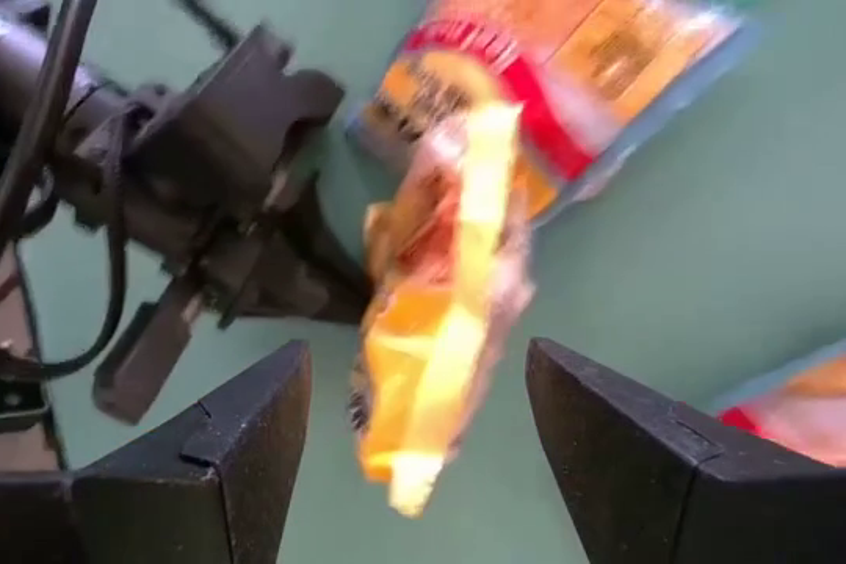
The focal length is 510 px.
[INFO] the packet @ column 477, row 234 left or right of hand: Right.
